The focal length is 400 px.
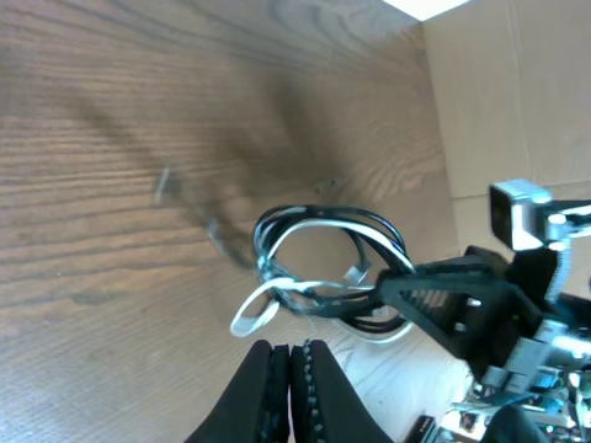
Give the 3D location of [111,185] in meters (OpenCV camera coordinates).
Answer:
(-0.137, -0.027, 0.296)

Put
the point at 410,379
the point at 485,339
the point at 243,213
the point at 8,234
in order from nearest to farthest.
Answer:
the point at 8,234, the point at 485,339, the point at 243,213, the point at 410,379

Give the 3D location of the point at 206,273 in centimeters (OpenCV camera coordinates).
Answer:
(-8.0, 4.7, 35.8)

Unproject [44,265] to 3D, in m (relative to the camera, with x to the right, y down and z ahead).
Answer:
(-0.163, 0.028, 0.256)

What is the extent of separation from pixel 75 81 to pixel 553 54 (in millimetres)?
839

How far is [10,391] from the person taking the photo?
0.23 metres

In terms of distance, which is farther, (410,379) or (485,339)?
(410,379)

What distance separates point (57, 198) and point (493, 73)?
0.86 metres

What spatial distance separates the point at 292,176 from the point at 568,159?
0.63 metres

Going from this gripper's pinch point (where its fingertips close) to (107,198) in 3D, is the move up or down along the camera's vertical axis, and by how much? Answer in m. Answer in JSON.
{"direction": "up", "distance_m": 0.051}

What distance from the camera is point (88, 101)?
0.29 metres

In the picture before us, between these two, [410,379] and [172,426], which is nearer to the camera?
[172,426]

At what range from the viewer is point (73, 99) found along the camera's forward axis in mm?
280

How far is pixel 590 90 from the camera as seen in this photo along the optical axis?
0.74 metres

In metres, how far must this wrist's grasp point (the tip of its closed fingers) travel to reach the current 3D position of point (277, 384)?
0.02

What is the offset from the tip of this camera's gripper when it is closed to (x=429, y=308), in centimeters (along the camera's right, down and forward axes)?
(9.2, 2.5, 17.5)

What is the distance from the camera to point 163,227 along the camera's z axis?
1.076 feet

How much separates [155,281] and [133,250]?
0.03 metres

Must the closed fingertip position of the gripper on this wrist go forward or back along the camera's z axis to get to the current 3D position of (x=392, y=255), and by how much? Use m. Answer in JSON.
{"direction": "forward", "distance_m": 0.187}

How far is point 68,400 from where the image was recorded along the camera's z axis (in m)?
0.26

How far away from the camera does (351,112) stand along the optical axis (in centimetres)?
60.1

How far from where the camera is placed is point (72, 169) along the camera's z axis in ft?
0.90

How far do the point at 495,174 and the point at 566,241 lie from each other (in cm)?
68.8

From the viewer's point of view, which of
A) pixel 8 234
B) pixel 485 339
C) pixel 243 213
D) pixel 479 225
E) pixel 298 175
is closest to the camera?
pixel 8 234

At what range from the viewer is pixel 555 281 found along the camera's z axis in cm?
25.1

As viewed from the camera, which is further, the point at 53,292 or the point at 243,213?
the point at 243,213

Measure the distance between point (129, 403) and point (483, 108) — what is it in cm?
86.0
